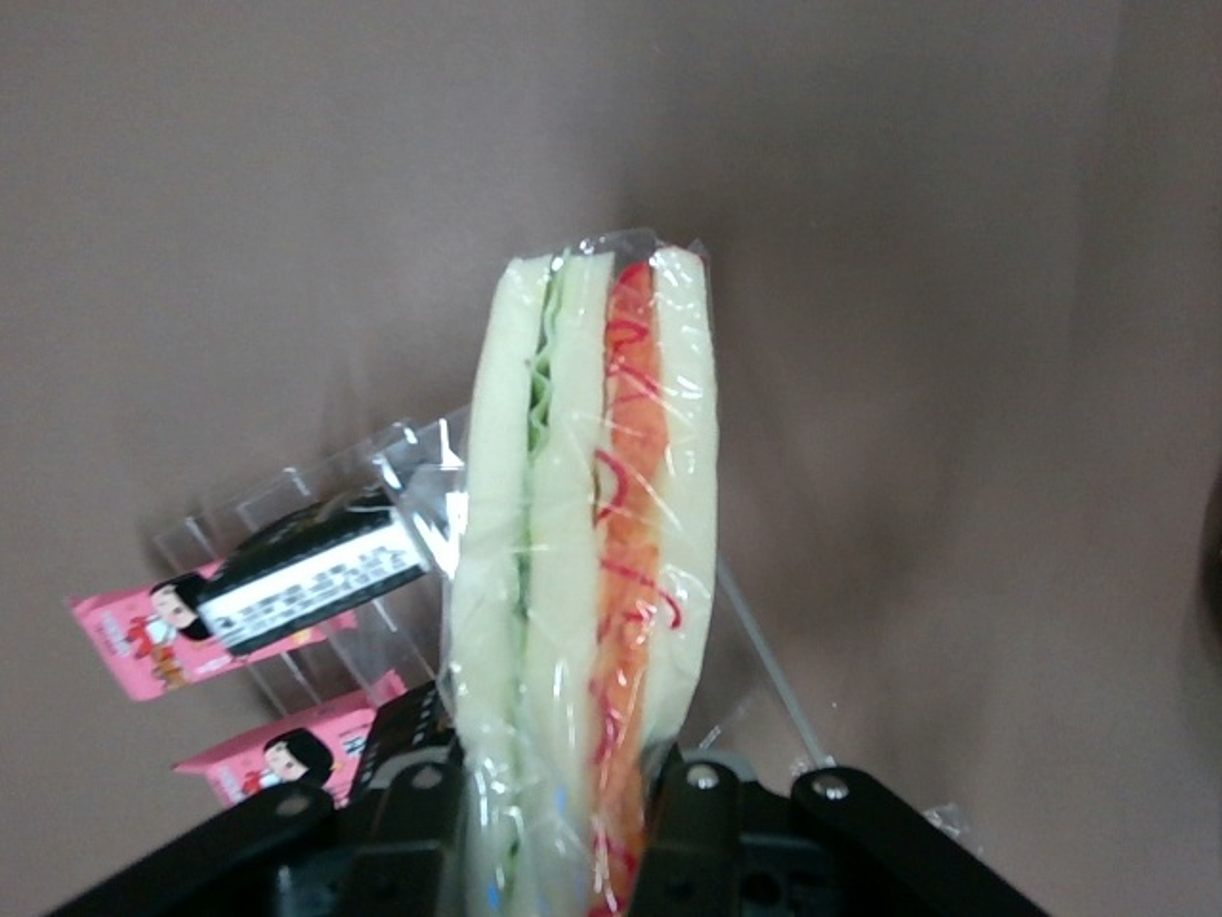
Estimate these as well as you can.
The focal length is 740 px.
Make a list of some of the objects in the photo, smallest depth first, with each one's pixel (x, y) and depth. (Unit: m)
1. pink snack package: [153, 640], 0.320 m
2. pink snack package: [321, 746], 0.336 m

